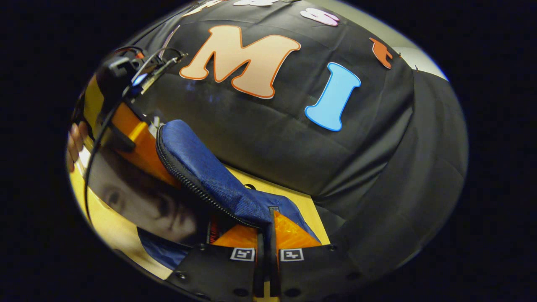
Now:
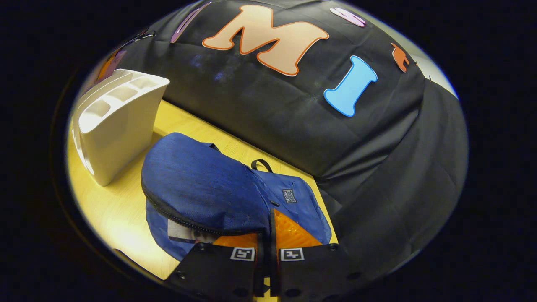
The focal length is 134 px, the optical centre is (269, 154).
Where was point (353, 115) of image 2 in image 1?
[341, 128]
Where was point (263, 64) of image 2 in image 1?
[239, 90]
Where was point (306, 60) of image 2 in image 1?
[281, 78]
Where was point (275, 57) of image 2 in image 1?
[249, 80]
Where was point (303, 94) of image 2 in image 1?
[283, 116]
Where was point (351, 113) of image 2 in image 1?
[338, 127]
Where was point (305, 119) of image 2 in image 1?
[290, 141]
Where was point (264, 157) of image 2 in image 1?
[255, 182]
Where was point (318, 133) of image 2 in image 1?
[306, 153]
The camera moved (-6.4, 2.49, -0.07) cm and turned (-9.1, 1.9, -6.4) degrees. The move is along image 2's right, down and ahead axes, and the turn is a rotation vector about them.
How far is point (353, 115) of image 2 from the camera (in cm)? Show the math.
Match in image 1: (341, 128)
Lens distortion: too large to triangulate
Depth ≈ 44.9 cm
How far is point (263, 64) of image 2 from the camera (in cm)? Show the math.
Match in image 1: (239, 90)
Lens distortion: too large to triangulate
Depth ≈ 35.3 cm
